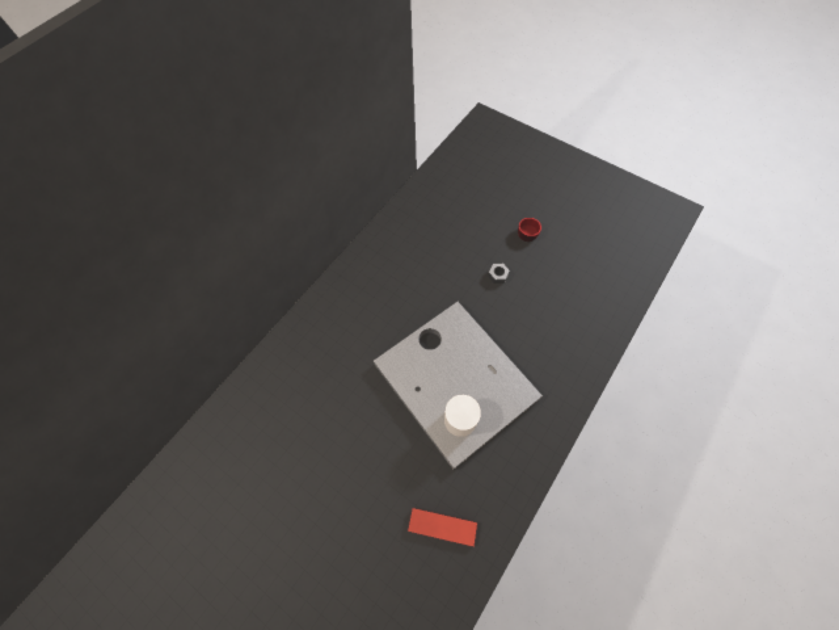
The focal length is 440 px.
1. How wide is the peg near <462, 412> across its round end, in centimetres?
approximately 5.1 cm
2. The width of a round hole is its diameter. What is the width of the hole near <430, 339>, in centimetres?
approximately 3.9 cm
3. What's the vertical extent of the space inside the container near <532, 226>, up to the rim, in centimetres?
approximately 1.8 cm
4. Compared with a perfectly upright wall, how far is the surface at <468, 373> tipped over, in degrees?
approximately 90 degrees
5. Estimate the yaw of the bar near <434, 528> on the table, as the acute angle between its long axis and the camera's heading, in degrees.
approximately 76 degrees
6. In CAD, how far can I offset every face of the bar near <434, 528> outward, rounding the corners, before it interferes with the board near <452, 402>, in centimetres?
approximately 6.5 cm
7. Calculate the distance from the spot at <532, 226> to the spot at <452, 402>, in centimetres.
approximately 40.2 cm
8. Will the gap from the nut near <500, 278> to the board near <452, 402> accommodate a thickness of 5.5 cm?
yes
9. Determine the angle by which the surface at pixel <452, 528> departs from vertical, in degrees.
approximately 90 degrees
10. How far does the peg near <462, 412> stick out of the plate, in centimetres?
approximately 5.4 cm
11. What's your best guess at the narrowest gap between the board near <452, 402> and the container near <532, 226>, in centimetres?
approximately 18.8 cm
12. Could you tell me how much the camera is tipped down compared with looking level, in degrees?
approximately 65 degrees
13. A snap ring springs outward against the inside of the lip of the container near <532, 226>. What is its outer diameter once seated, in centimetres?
approximately 3.8 cm
